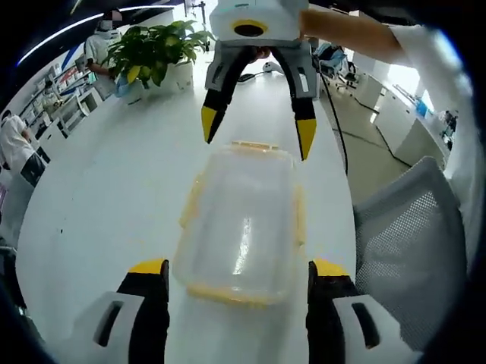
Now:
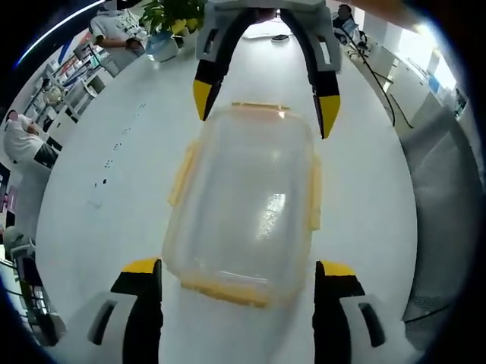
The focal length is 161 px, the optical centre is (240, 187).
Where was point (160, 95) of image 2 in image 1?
[108, 153]
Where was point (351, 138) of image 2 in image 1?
[262, 224]
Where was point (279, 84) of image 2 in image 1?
[202, 150]
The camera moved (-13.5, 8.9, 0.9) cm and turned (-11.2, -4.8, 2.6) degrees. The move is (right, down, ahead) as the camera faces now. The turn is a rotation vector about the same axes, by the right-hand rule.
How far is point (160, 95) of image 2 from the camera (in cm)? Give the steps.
Match in image 1: (108, 153)
Lens distortion: too large to triangulate
Depth by eye ~ 31.5 cm
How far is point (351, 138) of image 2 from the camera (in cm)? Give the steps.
Match in image 1: (262, 224)
Lens distortion: too large to triangulate
Depth by eye ~ 21.0 cm
